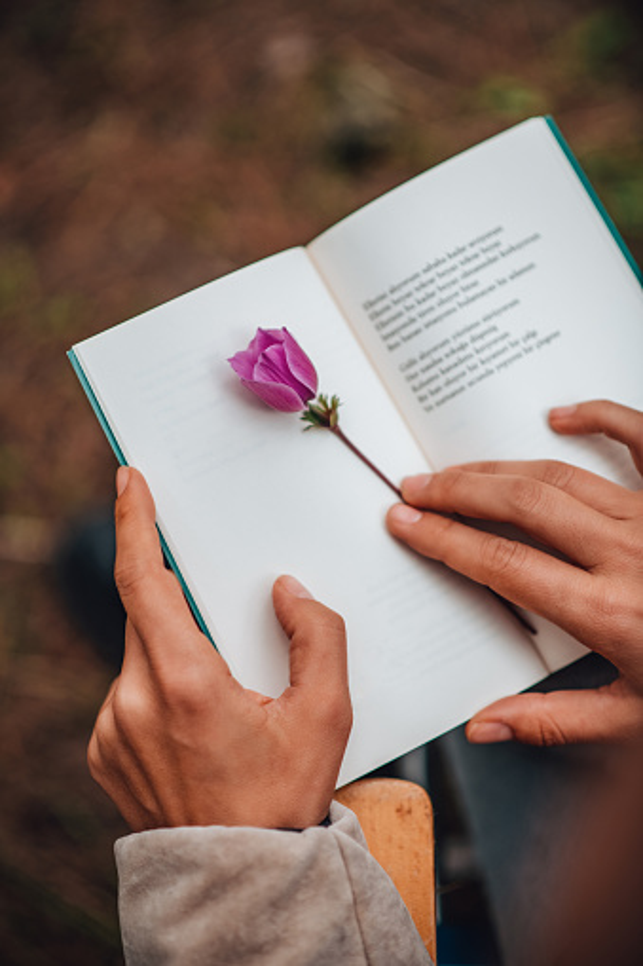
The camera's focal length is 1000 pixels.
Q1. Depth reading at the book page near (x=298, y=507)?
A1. 15.0 inches

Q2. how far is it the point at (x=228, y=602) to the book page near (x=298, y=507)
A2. 1.8 inches

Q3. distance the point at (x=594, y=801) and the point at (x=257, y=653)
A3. 6.1 inches

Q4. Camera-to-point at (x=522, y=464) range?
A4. 15.3 inches

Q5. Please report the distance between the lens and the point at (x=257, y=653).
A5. 14.5 inches

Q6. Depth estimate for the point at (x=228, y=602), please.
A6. 14.6 inches

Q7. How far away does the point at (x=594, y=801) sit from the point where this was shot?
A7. 16.0 inches

